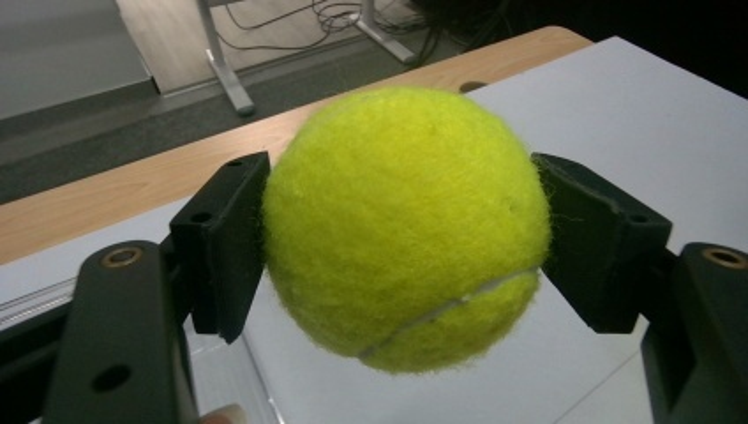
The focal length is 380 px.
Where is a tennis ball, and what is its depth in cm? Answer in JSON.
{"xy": [406, 205], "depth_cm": 7.6}
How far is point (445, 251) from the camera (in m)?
0.076
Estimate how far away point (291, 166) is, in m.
0.089
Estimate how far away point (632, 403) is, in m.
0.242
